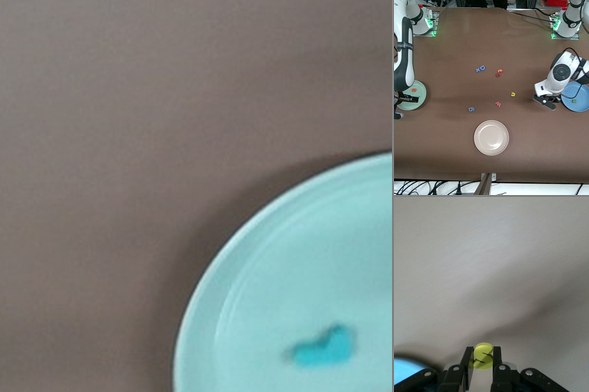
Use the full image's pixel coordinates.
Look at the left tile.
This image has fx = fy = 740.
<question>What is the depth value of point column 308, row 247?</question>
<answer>It's 12.1 in away.</answer>
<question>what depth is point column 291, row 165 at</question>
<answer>I'd estimate 11.9 in.</answer>
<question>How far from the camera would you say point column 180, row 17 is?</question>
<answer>I'd estimate 11.4 in.</answer>
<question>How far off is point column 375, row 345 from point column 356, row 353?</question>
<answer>Straight line: 0.4 in.</answer>
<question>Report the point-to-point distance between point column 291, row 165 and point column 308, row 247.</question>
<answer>Roughly 1.4 in in a straight line.</answer>
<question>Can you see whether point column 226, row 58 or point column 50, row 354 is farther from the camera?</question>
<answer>The farther one is point column 50, row 354.</answer>
